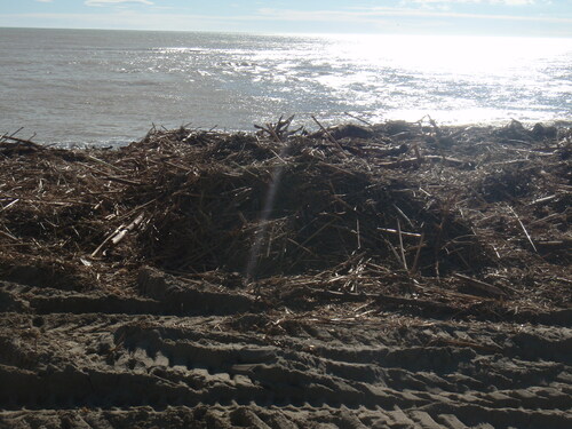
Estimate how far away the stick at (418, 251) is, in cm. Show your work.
Edge pixels: (424, 233), (412, 274)
Real size ≈ 32.7 cm
Size in pixels = sqrt((424 - 412)^2 + (274 - 233)^2) = 43 px
Focal length ≈ 680 px
Distance from the camera = focal length * real size / size in pixels = 680 * 32.7 / 43 = 517.1 cm
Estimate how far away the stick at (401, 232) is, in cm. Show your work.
Edge pixels: (376, 228), (420, 236)
Real size ≈ 36.5 cm
Size in pixels = sqrt((420 - 376)^2 + (236 - 228)^2) = 45 px
Distance from the camera = focal length * real size / size in pixels = 680 * 36.5 / 45 = 551.6 cm
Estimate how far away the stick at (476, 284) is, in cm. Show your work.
Edge pixels: (453, 274), (505, 294)
Real size ≈ 40.7 cm
Size in pixels = sqrt((505 - 453)^2 + (294 - 274)^2) = 56 px
Distance from the camera = focal length * real size / size in pixels = 680 * 40.7 / 56 = 494.2 cm
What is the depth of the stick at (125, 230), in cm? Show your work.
Edge pixels: (111, 243), (144, 214)
Real size ≈ 34.9 cm
Size in pixels = sqrt((144 - 111)^2 + (243 - 214)^2) = 44 px
Distance from the camera = focal length * real size / size in pixels = 680 * 34.9 / 44 = 539.4 cm
